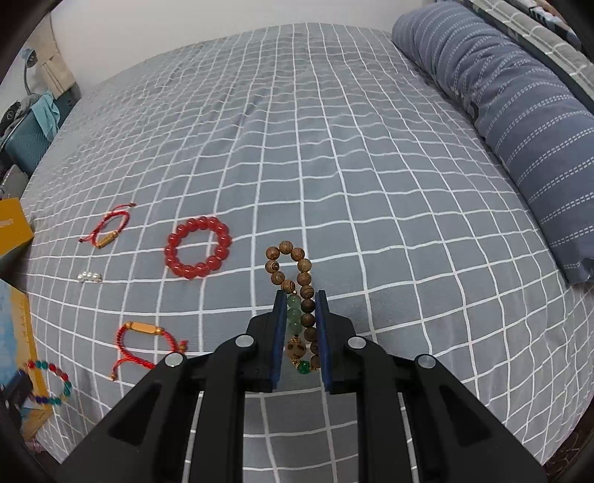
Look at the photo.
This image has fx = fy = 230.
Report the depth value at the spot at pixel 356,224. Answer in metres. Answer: 0.227
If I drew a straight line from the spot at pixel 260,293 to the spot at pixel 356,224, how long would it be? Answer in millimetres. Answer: 116
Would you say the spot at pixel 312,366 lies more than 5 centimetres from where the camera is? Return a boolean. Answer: True
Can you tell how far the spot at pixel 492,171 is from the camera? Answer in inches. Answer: 11.0
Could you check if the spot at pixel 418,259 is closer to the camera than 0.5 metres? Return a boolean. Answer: True
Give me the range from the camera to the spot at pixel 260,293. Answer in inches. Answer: 7.6
